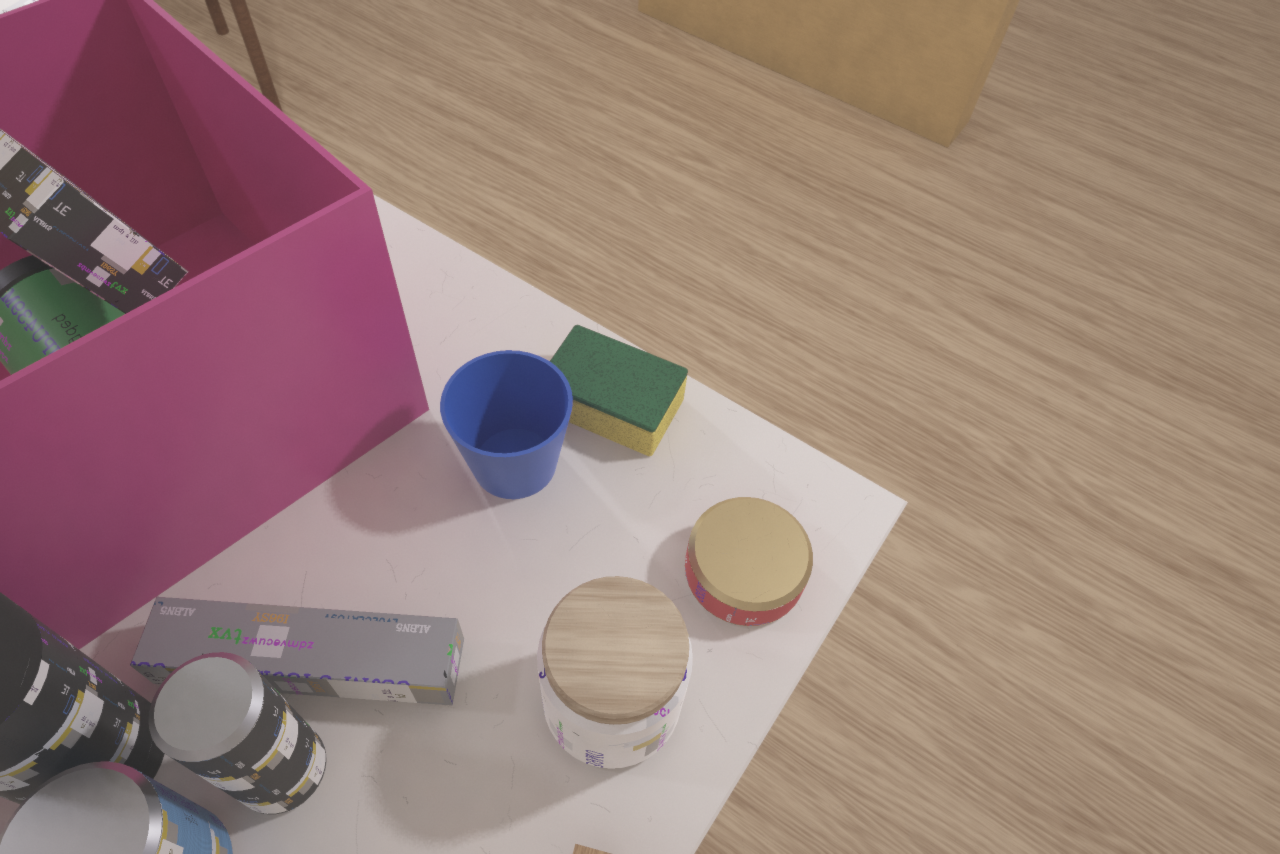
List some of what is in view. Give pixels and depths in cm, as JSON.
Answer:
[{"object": "jar", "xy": [614, 671], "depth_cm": 47.8}, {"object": "box", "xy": [310, 648], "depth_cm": 54.3}]

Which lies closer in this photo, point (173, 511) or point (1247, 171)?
point (173, 511)

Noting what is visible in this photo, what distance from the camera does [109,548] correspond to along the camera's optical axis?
0.54m

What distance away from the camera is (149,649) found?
0.54 metres

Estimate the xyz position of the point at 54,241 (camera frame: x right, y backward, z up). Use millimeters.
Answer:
(-299, -453, 95)

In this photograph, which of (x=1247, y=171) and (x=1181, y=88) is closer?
(x=1247, y=171)

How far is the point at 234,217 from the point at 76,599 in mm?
369

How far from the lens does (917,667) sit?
4.256 feet

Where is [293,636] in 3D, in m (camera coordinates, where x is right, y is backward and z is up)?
(-0.214, -0.546, -0.129)

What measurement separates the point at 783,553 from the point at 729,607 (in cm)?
5.3

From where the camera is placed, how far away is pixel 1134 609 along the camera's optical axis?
1365 mm

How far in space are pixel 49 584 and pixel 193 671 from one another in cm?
15.5

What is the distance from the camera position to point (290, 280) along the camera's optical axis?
0.51 meters

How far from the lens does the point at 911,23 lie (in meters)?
1.82

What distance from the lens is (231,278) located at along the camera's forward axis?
47.6 centimetres

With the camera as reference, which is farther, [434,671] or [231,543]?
[231,543]

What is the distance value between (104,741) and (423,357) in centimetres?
35.0

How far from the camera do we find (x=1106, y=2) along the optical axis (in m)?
2.34
